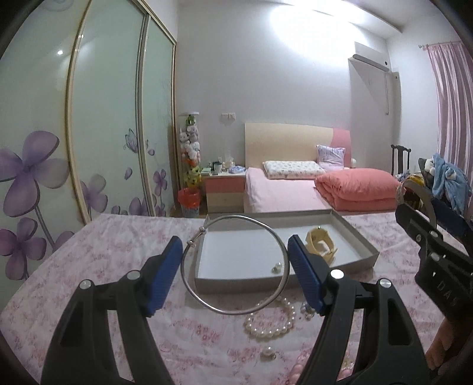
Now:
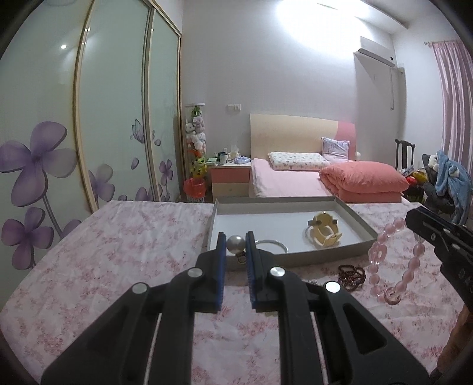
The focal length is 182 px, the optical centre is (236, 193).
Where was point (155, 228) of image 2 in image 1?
[145, 245]
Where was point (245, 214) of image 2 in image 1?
[237, 230]
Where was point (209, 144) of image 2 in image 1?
[203, 154]
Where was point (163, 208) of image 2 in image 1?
[152, 224]
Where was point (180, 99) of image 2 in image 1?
[174, 108]
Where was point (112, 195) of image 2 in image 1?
[105, 206]
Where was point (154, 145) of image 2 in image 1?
[148, 155]
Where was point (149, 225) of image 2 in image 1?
[138, 242]
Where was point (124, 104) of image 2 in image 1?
[117, 113]
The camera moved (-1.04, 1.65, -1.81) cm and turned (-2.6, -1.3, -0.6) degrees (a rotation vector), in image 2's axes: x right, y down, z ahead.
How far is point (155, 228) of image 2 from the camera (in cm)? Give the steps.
In image 1: (145, 245)
Lens distortion: too large to triangulate
Depth ≈ 37.4 cm
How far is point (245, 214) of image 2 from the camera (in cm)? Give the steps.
In image 1: (237, 230)
Lens distortion: small
With the camera's turn undone = (237, 230) rotated by (2.6, 1.3, 0.6) degrees = (241, 222)
Disparity in y = 222 − 214 = 8 px, too small to triangulate
Depth ≈ 43.1 cm
